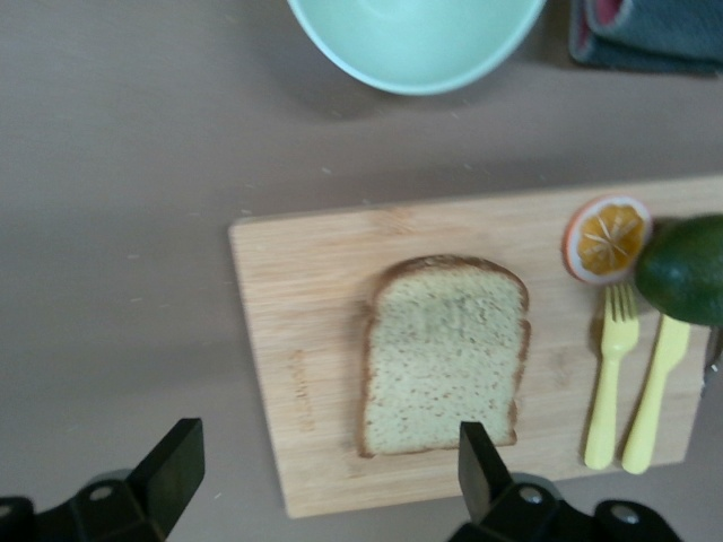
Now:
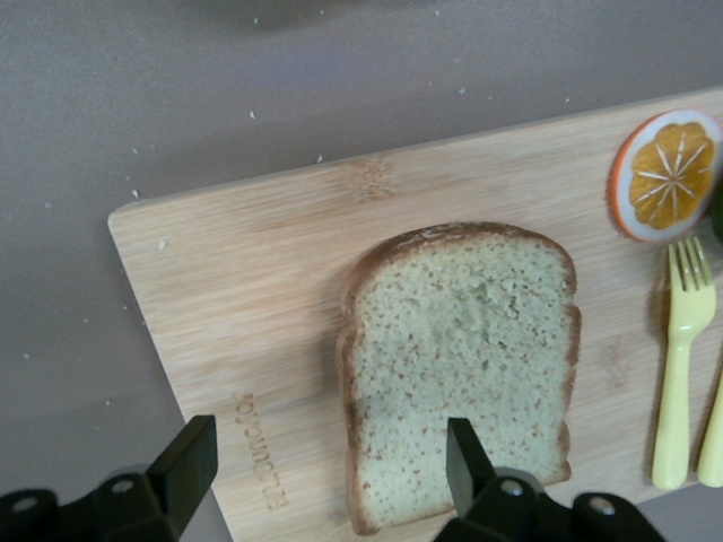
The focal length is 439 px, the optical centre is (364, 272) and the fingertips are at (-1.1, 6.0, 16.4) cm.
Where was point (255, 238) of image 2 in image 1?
[318, 250]
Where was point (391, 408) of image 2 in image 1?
[392, 372]
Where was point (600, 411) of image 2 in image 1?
[546, 401]
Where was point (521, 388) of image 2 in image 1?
[483, 372]
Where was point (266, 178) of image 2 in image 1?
[330, 212]
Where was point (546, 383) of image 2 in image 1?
[502, 371]
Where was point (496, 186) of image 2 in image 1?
[482, 233]
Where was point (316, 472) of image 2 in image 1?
[336, 410]
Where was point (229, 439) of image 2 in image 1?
[282, 378]
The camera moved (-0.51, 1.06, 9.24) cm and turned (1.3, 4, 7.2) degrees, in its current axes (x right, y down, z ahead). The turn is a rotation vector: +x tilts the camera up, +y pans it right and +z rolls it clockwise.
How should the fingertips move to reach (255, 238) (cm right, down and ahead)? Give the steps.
Same point in image 1: (318, 250)
Lens distortion: small
With the camera's turn undone = (318, 250) rotated by (-1.3, -4, -7.2) degrees = (285, 268)
Disparity in x = 285 − 255 = 30 px
Pixels from centre = 285 − 364 = -79 px
Depth = (focal length × move right − pixels from centre × move ahead) / disparity = (439 × (-0.51) − (-79) × 9.24) / 30 = (-223.89 − (-729.96)) / 30 = 506.07 / 30 = 16.9 cm
Right of the camera = (x − centre x) × depth / focal length = (255 − 364) × 16.9 / 439 = -4.2 cm
Down from the camera = (y − centre y) × depth / focal length = (238 − 272) × 16.9 / 439 = -1.3 cm
From the fingertips = (right, down, depth) − fingertips = (-4.2, -1.3, 16.9) − (-1.1, 6.0, 16.4) = (-3.1, -7.3, 0.5) cm
Would the fingertips close on that exact spot? no
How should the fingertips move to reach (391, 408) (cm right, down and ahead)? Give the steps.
Same point in image 1: (392, 372)
Lens distortion: small
With the camera's turn undone = (392, 372) rotated by (-1.3, -4, -7.2) degrees = (374, 380)
Disparity in y = 380 − 408 = -28 px
Pixels from centre = 380 − 272 = 108 px
Depth = (focal length × move down − pixels from centre × move ahead) / disparity = (439 × 1.06 − 108 × 9.24) / (-28) = (465.34 − 997.92) / (-28) = -532.58 / (-28) = 19.0 cm
Right of the camera = (x − centre x) × depth / focal length = (391 − 364) × 19.0 / 439 = 1.2 cm
Down from the camera = (y − centre y) × depth / focal length = (408 − 272) × 19.0 / 439 = 5.9 cm
From the fingertips = (right, down, depth) − fingertips = (1.2, 5.9, 19.0) − (-1.1, 6.0, 16.4) = (2.3, -0.1, 2.6) cm
Would the fingertips close on that exact spot? no
